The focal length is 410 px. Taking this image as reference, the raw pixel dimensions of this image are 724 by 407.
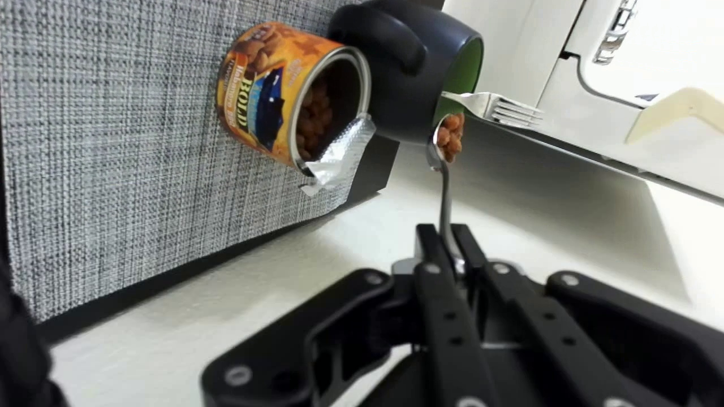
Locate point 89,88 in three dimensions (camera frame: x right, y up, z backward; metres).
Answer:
(-0.126, 0.053, -0.190)

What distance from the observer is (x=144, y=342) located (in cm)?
25.6

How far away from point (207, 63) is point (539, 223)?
21.90 inches

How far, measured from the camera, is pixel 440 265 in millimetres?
129

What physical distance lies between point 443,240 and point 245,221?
0.723ft

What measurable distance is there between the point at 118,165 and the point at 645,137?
581mm

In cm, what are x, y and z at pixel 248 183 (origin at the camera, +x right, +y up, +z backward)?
(-8.9, 1.6, -31.8)

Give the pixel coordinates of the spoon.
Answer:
(445,191)

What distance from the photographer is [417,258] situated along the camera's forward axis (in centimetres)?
15.4

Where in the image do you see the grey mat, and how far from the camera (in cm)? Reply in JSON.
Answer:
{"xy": [101, 141], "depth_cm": 20.5}

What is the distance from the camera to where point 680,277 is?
0.598 meters

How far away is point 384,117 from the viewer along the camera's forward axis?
0.286 m

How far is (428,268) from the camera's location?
127 millimetres

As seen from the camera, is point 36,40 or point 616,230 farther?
point 616,230

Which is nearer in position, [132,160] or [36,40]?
[36,40]

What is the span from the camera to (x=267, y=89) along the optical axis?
232 mm

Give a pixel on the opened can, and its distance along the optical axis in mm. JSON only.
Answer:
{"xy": [285, 99], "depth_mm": 228}

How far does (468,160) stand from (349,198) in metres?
0.450

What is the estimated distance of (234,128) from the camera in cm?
25.7

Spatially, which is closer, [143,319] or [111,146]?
[111,146]
